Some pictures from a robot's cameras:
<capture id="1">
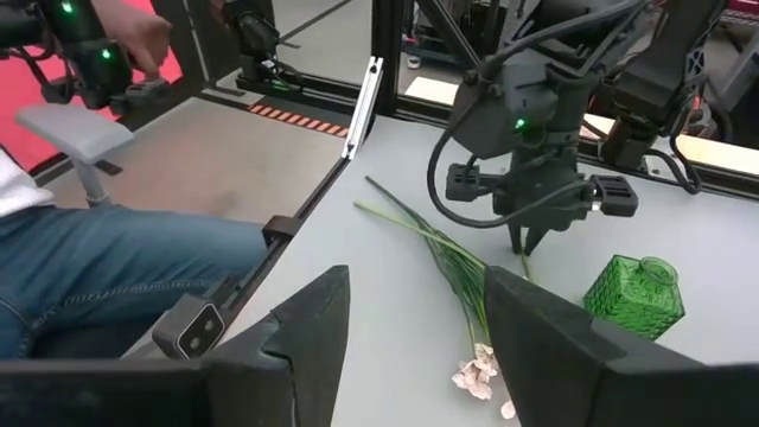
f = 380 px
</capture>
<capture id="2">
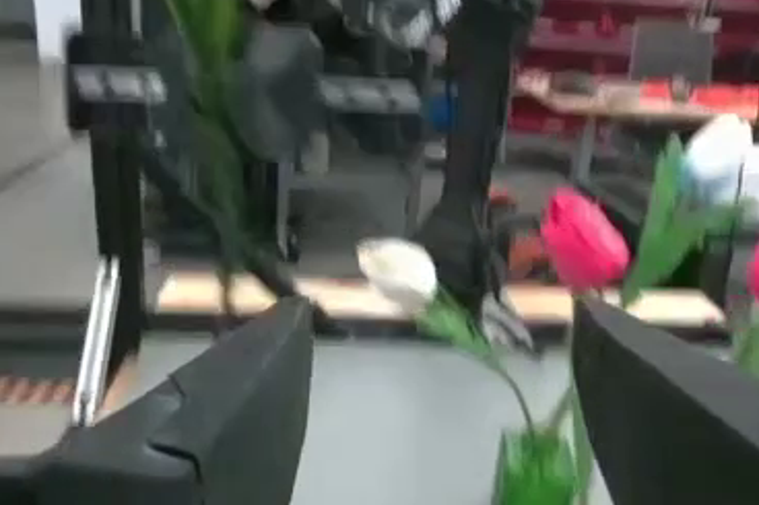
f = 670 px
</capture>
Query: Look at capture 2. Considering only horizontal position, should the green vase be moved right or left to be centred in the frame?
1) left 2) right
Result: 1
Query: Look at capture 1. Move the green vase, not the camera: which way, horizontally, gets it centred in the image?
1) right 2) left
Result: 2
